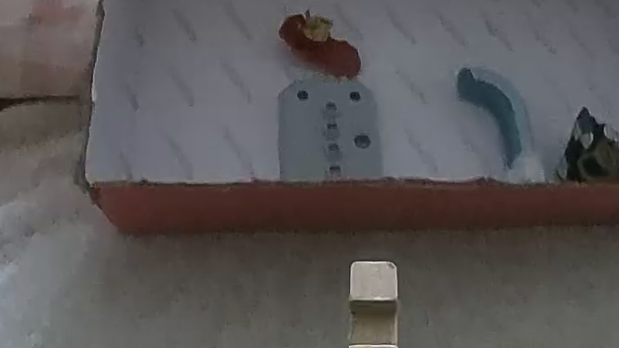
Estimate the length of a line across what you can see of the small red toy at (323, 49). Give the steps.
Actual size ≈ 4.0 cm
Endpoints: (291, 15), (350, 78)
Size in pixels = sqrt((350 - 291)^2 + (78 - 15)^2) = 86 px
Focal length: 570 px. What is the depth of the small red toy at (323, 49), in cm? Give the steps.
Depth = focal length * actual size / size in pixels = 570 * 4.0 / 86 = 26.5 cm
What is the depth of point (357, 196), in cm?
20.2
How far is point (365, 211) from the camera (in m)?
0.215
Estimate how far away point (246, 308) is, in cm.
20.7
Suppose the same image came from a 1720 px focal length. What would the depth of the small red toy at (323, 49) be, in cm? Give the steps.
Depth = focal length * actual size / size in pixels = 1720 * 4.0 / 86 = 80.0 cm
